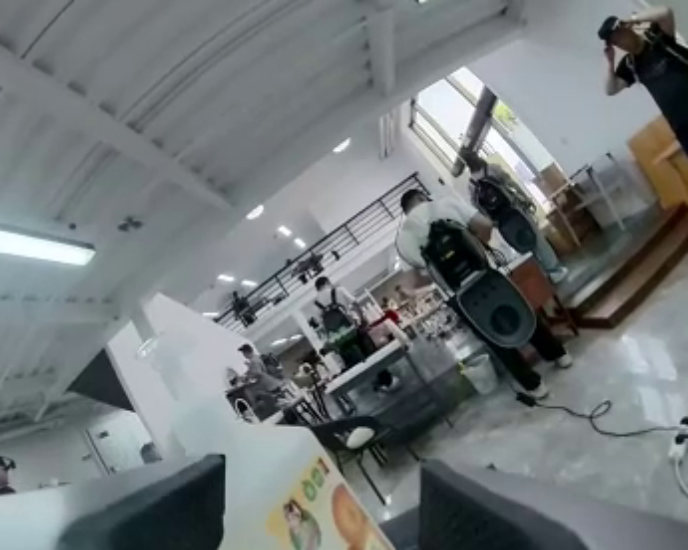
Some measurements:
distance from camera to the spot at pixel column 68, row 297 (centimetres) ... 244
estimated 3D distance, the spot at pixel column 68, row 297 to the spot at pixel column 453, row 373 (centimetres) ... 390
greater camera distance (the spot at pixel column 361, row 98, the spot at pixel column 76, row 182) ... spot at pixel column 361, row 98
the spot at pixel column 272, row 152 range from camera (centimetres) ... 293
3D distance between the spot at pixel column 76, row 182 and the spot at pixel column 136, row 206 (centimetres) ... 62
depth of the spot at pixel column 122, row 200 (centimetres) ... 212
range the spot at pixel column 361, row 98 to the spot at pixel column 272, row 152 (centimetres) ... 105
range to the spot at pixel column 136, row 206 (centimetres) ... 228
